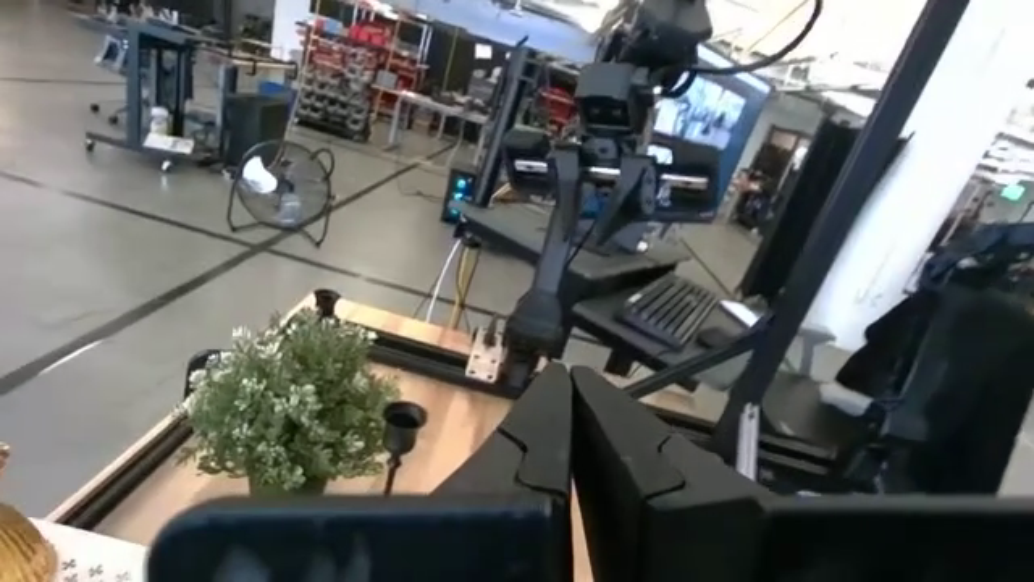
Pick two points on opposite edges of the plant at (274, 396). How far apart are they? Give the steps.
Actual size ≈ 15.1 cm
Edge pixels: (190, 377), (381, 420)
Size in pixels = sqrt((381 - 190)^2 + (420 - 377)^2) = 196 px
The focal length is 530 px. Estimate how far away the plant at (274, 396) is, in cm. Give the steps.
Depth = focal length * actual size / size in pixels = 530 * 15.1 / 196 = 40.8 cm
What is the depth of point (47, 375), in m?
1.461
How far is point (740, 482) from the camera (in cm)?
6.1
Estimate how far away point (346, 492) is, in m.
0.511
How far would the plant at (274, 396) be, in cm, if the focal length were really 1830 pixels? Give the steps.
Depth = focal length * actual size / size in pixels = 1830 * 15.1 / 196 = 141.0 cm
